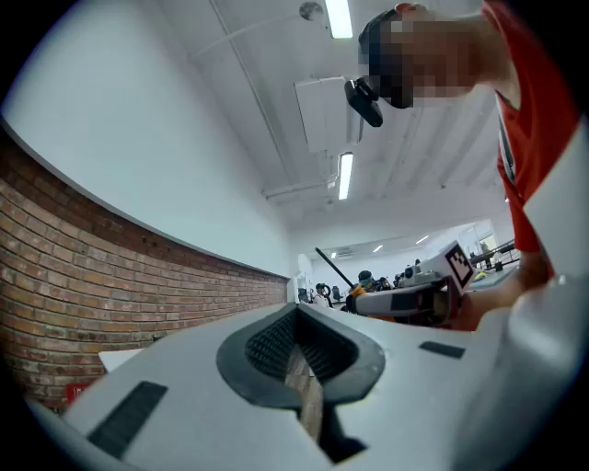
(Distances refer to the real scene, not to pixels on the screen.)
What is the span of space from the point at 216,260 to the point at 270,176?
1.955 m

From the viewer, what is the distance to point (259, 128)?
65.82 inches

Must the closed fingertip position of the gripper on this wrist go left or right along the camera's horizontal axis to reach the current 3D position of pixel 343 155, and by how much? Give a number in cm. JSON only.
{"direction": "right", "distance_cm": 72.7}

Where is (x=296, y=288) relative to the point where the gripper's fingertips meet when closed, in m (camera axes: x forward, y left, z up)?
(3.412, -0.038, -1.348)

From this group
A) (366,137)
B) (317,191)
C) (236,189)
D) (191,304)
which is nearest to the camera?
(191,304)

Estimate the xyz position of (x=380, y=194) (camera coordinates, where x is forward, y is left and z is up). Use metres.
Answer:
(3.551, -2.455, 1.173)

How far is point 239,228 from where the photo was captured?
157.6cm

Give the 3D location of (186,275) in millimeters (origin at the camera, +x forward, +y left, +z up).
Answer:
(910, 854, -317)

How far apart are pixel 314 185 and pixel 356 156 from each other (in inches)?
46.39

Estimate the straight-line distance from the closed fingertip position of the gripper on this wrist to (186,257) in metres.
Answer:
1.215

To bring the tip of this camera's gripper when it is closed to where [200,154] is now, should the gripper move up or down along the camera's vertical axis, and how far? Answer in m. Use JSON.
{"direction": "up", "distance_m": 0.786}

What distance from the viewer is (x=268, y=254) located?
7.601ft

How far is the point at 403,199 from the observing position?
3.585 metres

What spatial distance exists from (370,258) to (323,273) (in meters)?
1.817

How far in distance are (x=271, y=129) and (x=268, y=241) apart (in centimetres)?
179.4

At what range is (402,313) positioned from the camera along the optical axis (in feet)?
0.395

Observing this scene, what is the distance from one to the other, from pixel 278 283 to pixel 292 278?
72.2cm

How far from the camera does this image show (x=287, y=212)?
371.4 centimetres

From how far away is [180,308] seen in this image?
0.783 m

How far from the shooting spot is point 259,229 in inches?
83.46

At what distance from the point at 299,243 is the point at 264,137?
2.781 m

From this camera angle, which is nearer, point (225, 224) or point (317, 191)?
point (225, 224)

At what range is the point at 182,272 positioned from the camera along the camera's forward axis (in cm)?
87.9

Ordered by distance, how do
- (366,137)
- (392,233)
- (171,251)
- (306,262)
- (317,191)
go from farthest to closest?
(306,262) → (392,233) → (317,191) → (366,137) → (171,251)

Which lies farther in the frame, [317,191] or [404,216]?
[404,216]

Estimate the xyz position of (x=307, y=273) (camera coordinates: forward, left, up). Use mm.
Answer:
(4614, -434, -1309)

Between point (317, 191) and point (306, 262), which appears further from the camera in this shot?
point (306, 262)
